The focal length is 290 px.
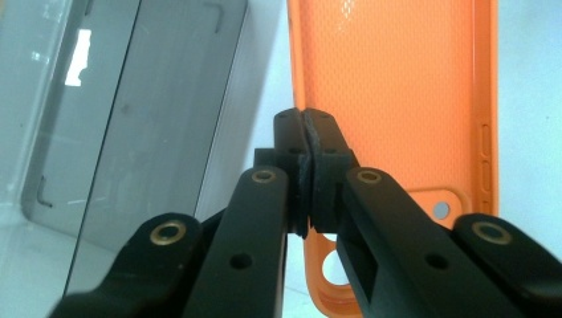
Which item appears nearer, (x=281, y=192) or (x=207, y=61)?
(x=281, y=192)

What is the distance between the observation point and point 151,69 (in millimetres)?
228

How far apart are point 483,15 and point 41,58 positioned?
323 mm

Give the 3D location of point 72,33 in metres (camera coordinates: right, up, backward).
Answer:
(-0.182, 0.109, -0.248)

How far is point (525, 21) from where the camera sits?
176 millimetres

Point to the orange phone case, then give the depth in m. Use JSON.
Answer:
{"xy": [396, 93], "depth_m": 0.106}

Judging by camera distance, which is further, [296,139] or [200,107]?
[200,107]

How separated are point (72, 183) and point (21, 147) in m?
0.064

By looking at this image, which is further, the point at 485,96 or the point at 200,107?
the point at 200,107

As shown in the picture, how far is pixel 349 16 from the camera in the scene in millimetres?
104

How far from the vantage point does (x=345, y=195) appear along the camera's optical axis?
0.071m

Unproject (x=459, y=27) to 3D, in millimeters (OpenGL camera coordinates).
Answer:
(66, 49, -105)

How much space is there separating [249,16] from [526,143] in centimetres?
20.0

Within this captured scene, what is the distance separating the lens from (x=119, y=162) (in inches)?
8.92

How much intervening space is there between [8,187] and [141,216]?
5.35 inches

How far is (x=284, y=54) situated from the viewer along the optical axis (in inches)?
8.09

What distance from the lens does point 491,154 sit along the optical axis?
10.2 centimetres

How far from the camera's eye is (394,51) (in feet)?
0.345
